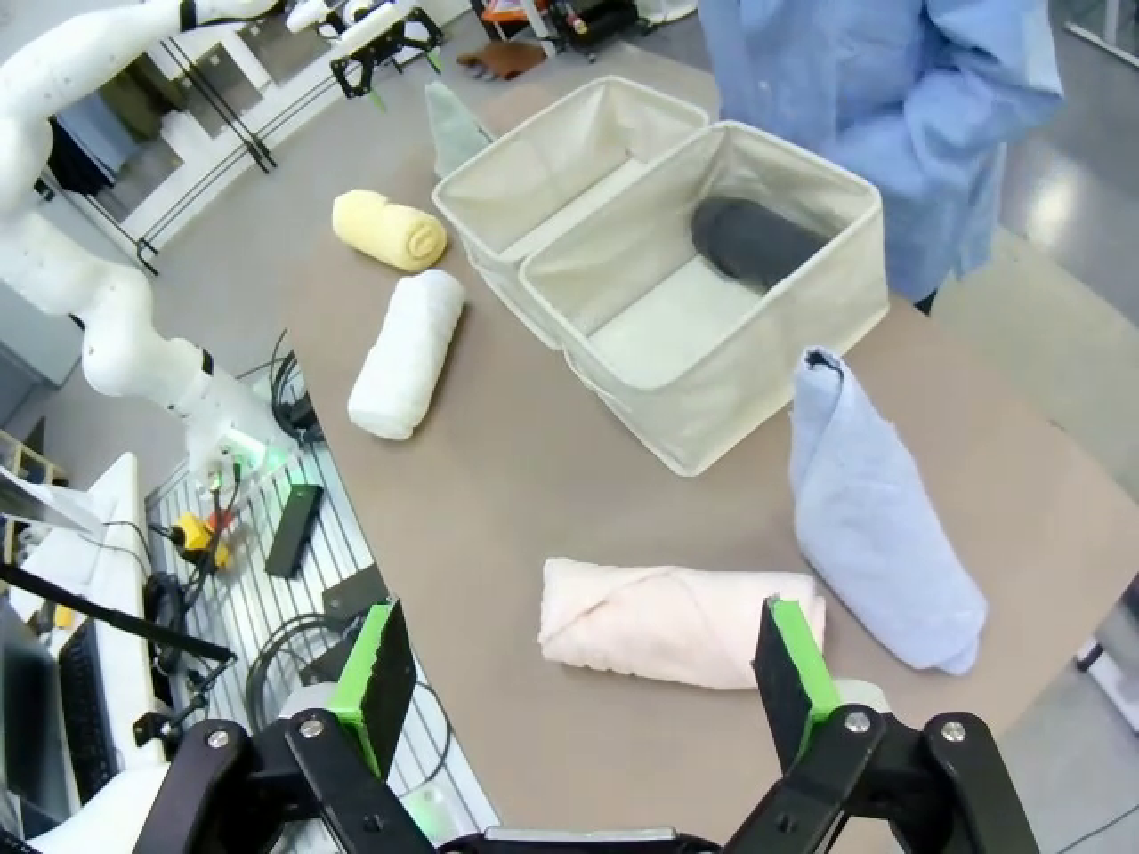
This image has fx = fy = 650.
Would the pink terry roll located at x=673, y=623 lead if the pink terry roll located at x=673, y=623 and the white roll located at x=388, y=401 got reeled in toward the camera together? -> yes
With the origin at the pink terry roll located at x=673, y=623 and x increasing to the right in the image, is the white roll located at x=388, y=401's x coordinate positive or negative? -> negative
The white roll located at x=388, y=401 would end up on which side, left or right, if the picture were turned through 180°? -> right
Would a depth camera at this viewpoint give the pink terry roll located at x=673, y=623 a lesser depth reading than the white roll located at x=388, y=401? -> yes
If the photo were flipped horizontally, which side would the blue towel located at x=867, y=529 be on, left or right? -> left
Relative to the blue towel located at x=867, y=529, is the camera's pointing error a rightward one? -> no
